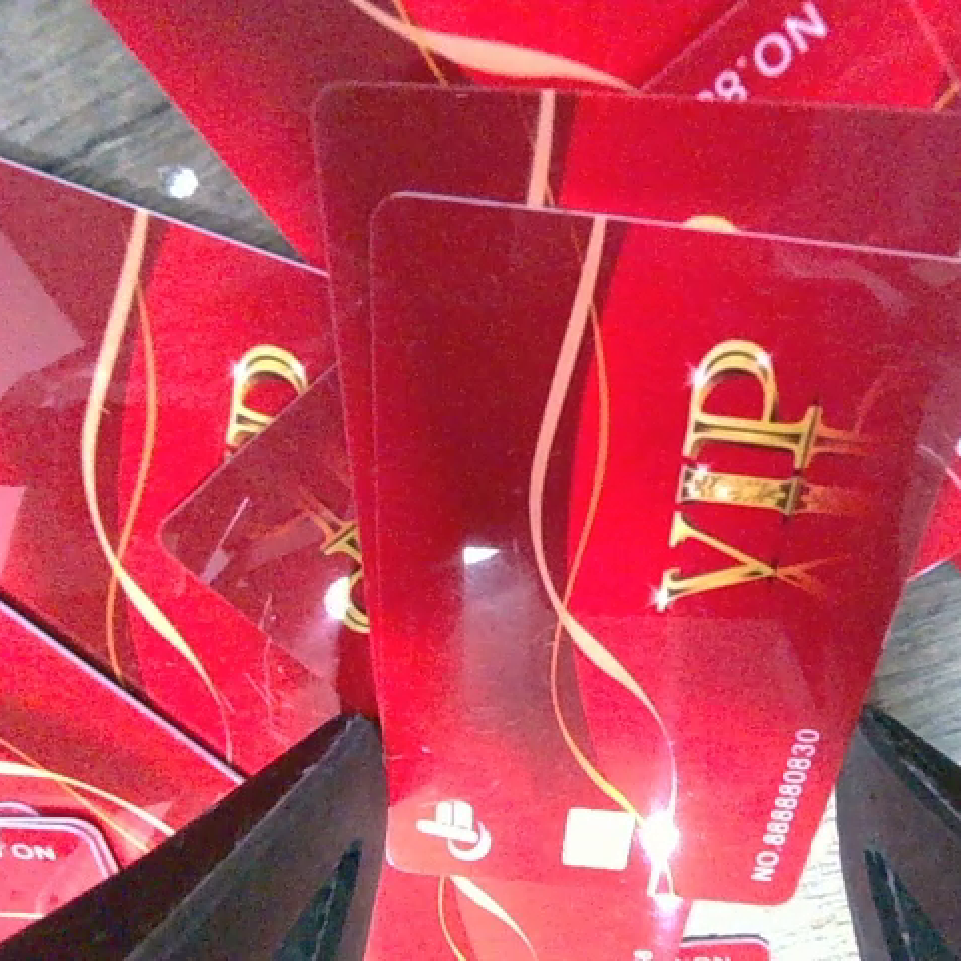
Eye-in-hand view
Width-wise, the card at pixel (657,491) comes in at 2.1 in.
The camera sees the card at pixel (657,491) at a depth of 3.0 in.
